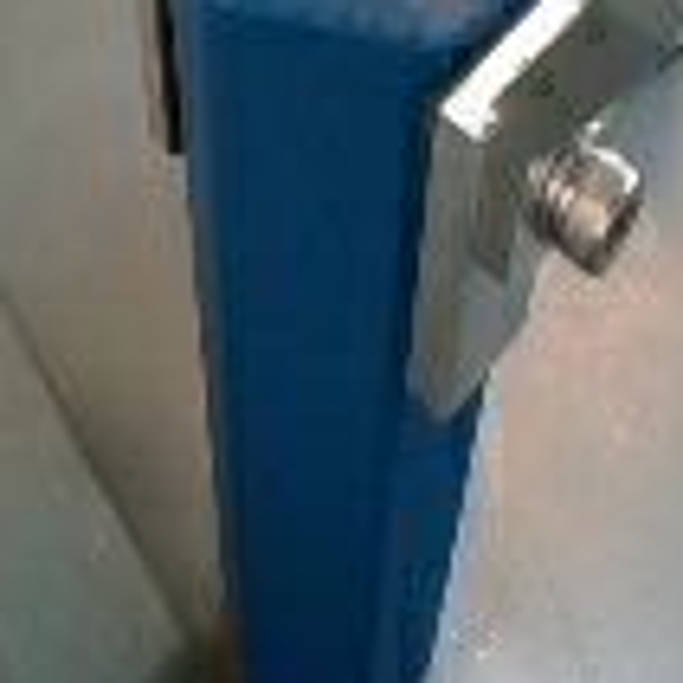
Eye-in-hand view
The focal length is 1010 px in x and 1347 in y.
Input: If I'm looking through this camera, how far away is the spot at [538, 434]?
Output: Around 0.265 m.
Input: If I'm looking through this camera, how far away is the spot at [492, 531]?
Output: Around 0.251 m.
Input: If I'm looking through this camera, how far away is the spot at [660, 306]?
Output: Around 0.286 m.
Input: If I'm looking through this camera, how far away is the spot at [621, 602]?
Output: Around 0.242 m.
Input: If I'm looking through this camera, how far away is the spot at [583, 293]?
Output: Around 0.288 m.
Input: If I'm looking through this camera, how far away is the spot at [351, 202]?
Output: Around 0.128 m.
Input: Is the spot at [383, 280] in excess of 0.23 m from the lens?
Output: No.
